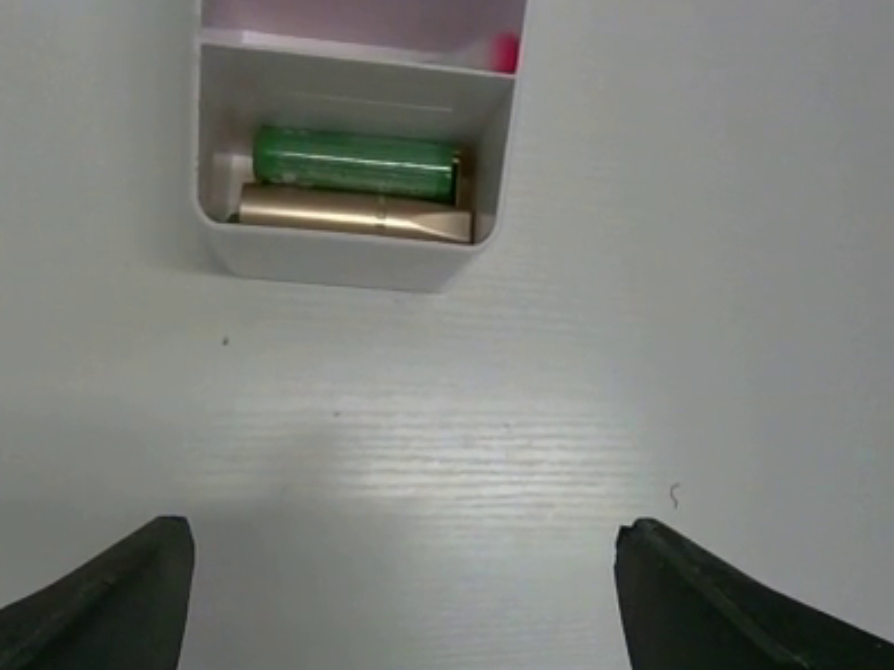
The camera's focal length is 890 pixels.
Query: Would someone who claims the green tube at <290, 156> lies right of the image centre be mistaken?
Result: Yes.
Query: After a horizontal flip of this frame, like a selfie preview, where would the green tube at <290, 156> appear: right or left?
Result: Right.
